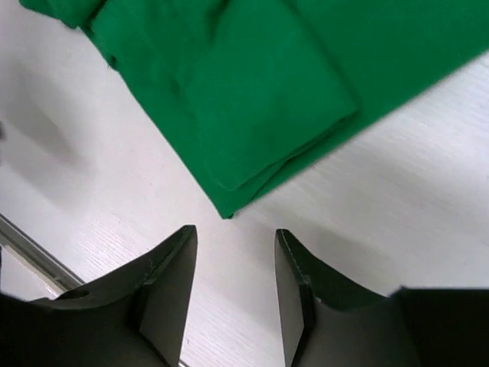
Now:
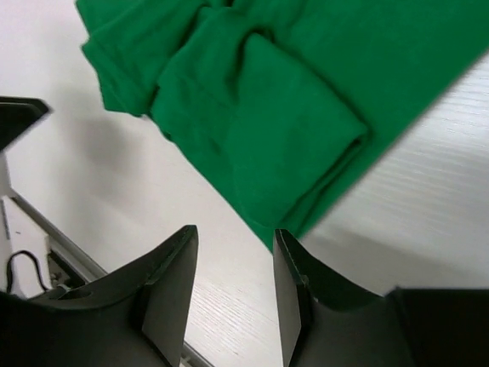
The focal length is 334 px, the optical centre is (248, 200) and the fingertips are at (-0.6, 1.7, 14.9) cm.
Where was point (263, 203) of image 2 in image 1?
[232, 163]
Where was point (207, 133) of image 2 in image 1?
[169, 70]
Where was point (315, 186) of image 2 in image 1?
[287, 156]
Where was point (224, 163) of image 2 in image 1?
[182, 108]
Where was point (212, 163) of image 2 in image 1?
[165, 106]
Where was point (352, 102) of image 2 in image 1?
[344, 74]
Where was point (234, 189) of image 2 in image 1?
[196, 142]
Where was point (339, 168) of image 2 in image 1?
[316, 140]
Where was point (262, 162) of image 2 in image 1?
[234, 118]
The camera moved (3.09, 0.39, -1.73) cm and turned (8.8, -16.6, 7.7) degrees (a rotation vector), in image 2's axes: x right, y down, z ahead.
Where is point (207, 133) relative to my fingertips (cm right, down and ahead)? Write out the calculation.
Same point in image 1: (169, 70)
Lens distortion: small
With the camera's turn undone = (169, 70) rotated by (-8.8, 16.6, -7.7) degrees = (256, 134)
Disparity in x = 256 − 207 = 49 px
Pixels from centre = 256 − 248 = 8 px
Depth = (focal length × move right − pixels from centre × move ahead) ÷ disparity = (334 × 3.09 − 8 × (-1.73)) ÷ 49 = (1032.06 − (-13.84)) ÷ 49 = 1045.9 ÷ 49 = 21.3 cm
Right of the camera = (x − centre x) × depth ÷ focal length = (207 − 248) × 21.3 ÷ 334 = -2.6 cm
Down from the camera = (y − centre y) × depth ÷ focal length = (133 − 200) × 21.3 ÷ 334 = -4.3 cm
Offset = (right, down, depth) − fingertips = (-2.6, -4.3, 21.3) − (-0.6, 1.7, 14.9) = (-2.0, -6.0, 6.4) cm
Would closing now pinch that exact spot? no
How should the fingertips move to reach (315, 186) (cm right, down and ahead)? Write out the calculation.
Same point in image 1: (287, 156)
Lens distortion: small
With the camera's turn undone = (287, 156) rotated by (-8.8, 16.6, -7.7) degrees = (387, 194)
Disparity in x = 387 − 315 = 72 px
Pixels from centre = 387 − 248 = 139 px
Depth = (focal length × move right − pixels from centre × move ahead) ÷ disparity = (334 × 3.09 − 139 × (-1.73)) ÷ 72 = (1032.06 − (-240.47)) ÷ 72 = 1272.53 ÷ 72 = 17.7 cm
Right of the camera = (x − centre x) × depth ÷ focal length = (315 − 248) × 17.7 ÷ 334 = 3.6 cm
Down from the camera = (y − centre y) × depth ÷ focal length = (186 − 200) × 17.7 ÷ 334 = -0.7 cm
Offset = (right, down, depth) − fingertips = (3.6, -0.7, 17.7) − (-0.6, 1.7, 14.9) = (4.2, -2.4, 2.8) cm
Would closing now pinch that exact spot? no
